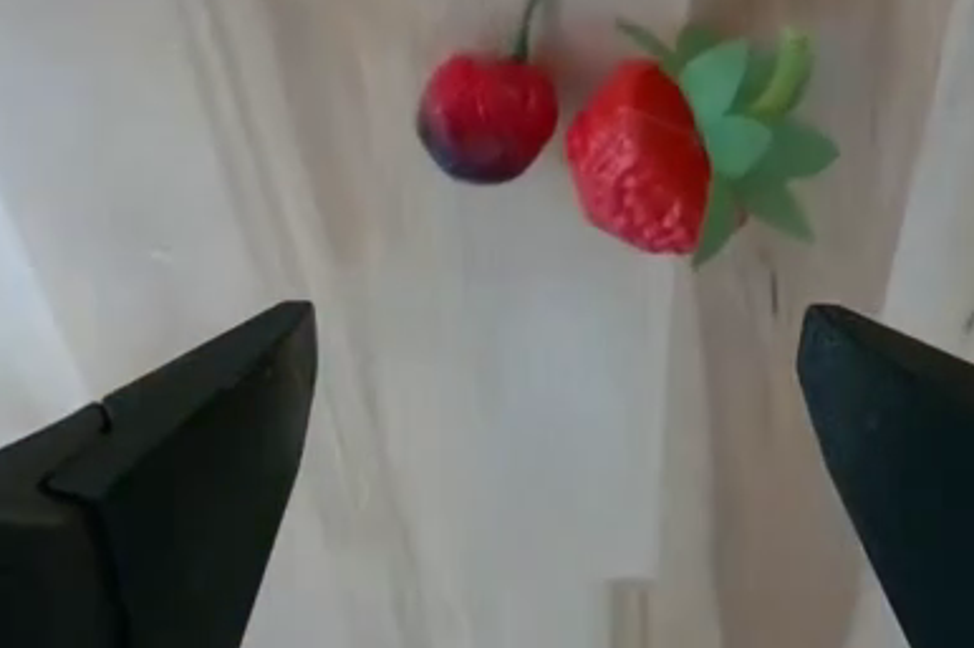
To fit around the red strawberry, the fingers should spread 0.023 m.
The 3D distance between the red strawberry seen at [649, 157] and the dark red cherry seen at [490, 117] comes to 0.027 m.
